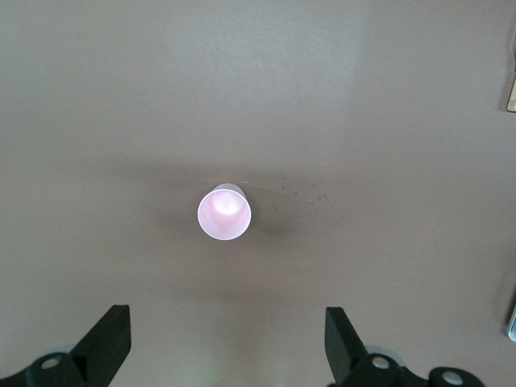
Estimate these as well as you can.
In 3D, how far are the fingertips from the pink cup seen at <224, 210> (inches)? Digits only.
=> 15.4
